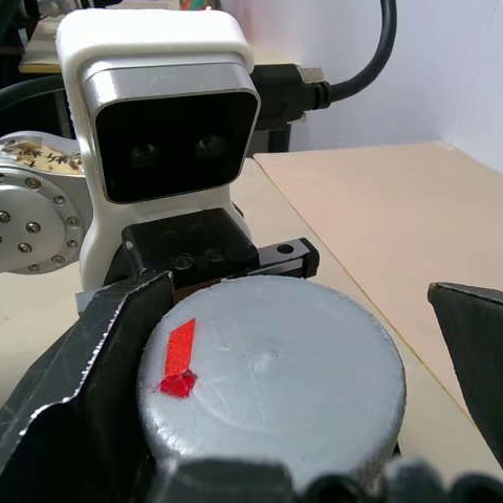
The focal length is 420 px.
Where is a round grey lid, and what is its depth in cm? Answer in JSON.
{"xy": [292, 369], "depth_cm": 7.4}
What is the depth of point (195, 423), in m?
0.063
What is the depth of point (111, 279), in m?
0.140
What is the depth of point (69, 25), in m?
0.096
